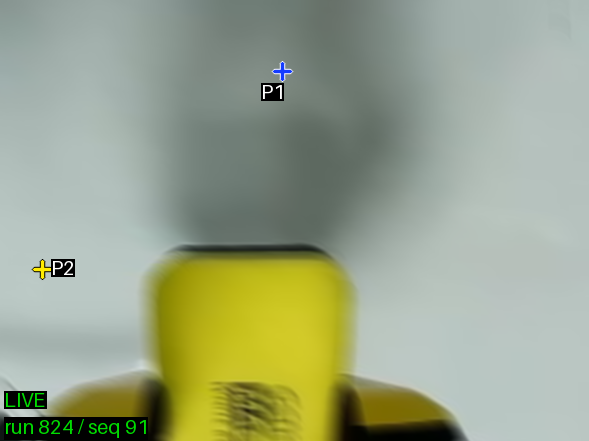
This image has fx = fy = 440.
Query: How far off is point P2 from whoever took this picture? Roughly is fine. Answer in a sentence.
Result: It's 0.17 m away.
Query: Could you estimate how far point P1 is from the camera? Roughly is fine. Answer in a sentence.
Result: Point P1 sits about 0.17 m away.
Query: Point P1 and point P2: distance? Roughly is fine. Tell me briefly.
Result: Somewhere around 0.13 m.
